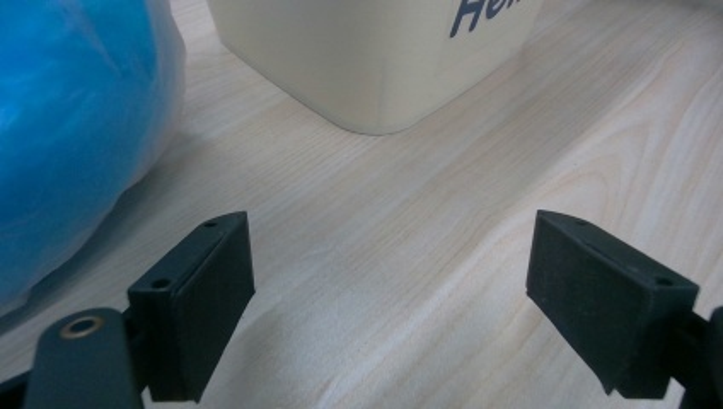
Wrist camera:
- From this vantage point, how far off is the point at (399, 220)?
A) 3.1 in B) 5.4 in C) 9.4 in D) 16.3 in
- B) 5.4 in
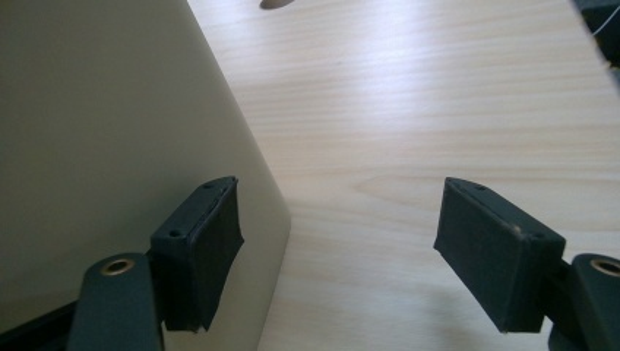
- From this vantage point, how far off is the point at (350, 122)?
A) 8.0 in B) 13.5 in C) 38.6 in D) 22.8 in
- A) 8.0 in
